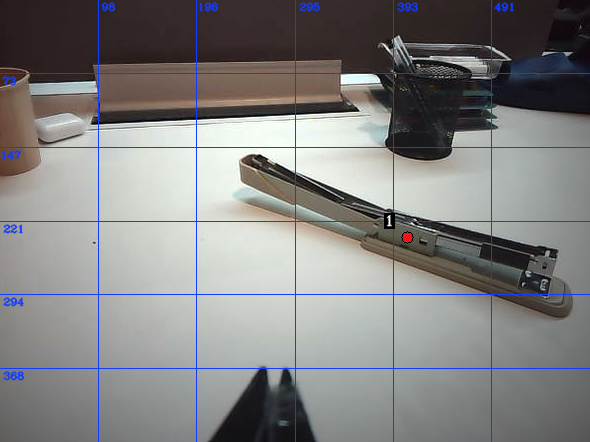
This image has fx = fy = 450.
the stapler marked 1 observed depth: 0.367 m
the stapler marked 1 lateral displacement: Right: 0.080 m
